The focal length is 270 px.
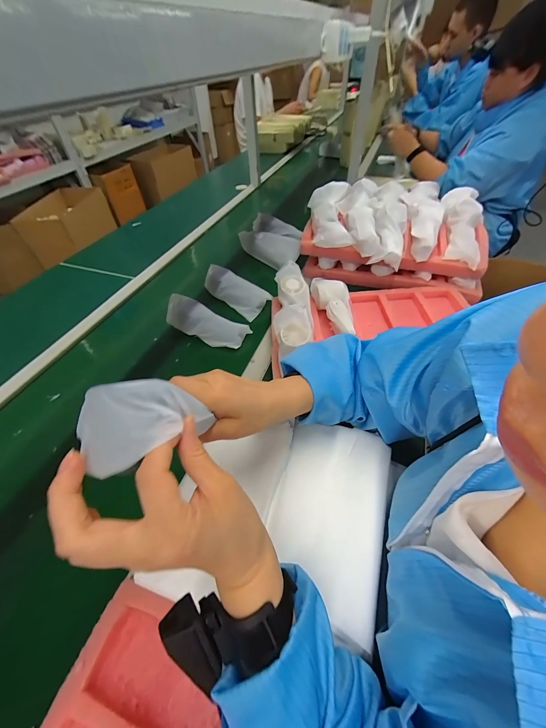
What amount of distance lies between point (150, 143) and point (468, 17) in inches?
74.57

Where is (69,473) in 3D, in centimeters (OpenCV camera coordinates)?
(-11.7, 6.3, 15.3)

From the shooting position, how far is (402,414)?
32.8 cm

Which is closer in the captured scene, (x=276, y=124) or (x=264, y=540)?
(x=264, y=540)

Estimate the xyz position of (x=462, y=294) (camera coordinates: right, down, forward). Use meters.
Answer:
(0.448, -0.160, 0.656)

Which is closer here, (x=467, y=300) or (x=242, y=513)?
(x=242, y=513)

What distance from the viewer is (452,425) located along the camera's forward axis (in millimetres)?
265

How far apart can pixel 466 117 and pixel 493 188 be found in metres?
0.372

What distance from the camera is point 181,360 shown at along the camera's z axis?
0.579m

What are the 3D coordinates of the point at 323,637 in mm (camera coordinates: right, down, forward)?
(40, 215, 205)

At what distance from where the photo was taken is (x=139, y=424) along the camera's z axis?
0.557 ft

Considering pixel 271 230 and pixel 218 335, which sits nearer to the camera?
pixel 218 335

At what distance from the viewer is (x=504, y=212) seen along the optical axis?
1.093 metres

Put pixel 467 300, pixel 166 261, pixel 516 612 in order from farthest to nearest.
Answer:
pixel 166 261, pixel 467 300, pixel 516 612

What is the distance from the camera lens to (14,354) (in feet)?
2.435

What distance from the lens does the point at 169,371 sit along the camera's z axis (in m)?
0.561

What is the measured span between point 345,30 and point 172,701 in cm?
103.3

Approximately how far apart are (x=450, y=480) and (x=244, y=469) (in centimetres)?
24.9

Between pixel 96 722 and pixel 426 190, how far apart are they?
109.6 centimetres

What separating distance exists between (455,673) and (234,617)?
0.140m

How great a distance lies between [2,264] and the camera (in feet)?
5.334

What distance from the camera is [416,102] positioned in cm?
147.0

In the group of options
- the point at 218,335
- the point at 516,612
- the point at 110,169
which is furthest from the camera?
the point at 110,169
